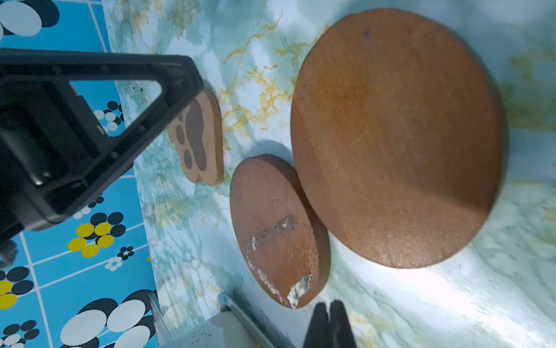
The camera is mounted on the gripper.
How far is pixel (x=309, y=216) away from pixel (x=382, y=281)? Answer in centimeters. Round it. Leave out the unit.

6

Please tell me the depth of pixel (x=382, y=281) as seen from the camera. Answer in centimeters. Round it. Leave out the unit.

15

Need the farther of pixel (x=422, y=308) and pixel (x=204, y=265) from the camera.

pixel (x=204, y=265)

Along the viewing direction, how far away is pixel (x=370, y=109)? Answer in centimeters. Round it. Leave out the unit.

11

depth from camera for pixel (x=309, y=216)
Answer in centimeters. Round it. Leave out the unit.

17

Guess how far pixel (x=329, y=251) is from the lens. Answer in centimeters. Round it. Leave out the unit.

18

